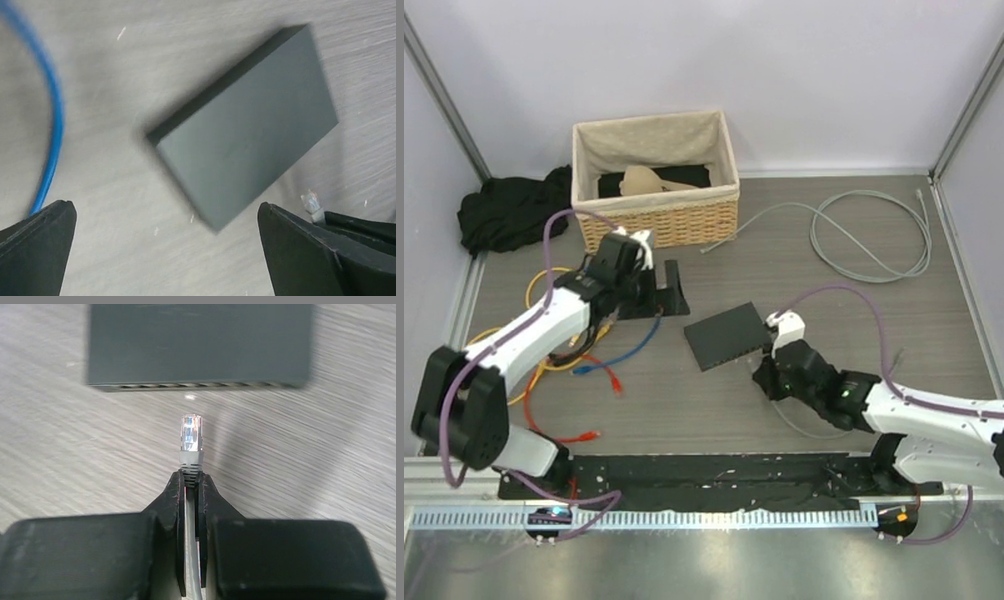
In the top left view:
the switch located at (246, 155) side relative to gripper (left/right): Right.
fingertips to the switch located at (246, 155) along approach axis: 3.6 in.
